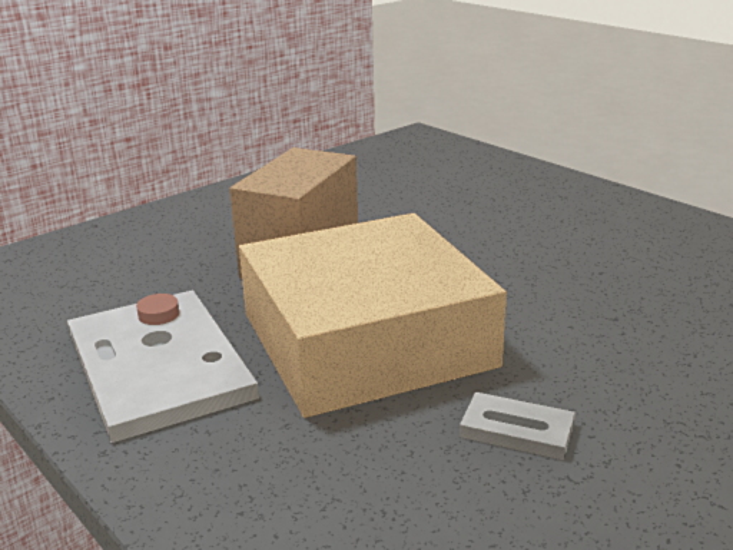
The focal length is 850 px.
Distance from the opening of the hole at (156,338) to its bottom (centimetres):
1.2
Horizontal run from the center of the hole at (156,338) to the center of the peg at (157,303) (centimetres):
3.9
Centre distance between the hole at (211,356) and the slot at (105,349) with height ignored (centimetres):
8.8
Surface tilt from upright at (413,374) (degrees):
0
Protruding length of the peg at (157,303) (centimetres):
1.1
